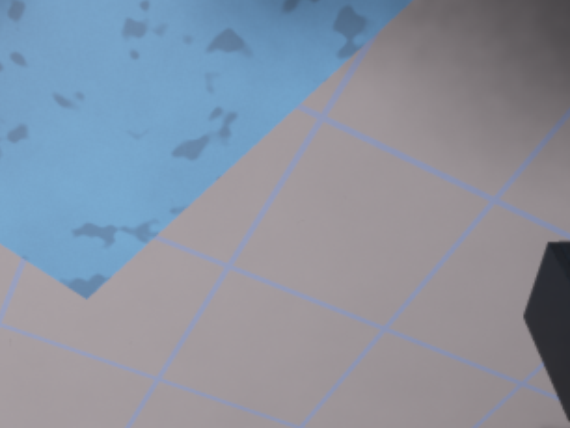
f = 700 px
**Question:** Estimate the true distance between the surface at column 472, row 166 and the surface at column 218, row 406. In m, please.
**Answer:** ~0.12m

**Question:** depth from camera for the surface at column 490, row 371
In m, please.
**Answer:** ~0.24m

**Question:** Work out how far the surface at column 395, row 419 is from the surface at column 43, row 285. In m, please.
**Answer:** ~0.13m

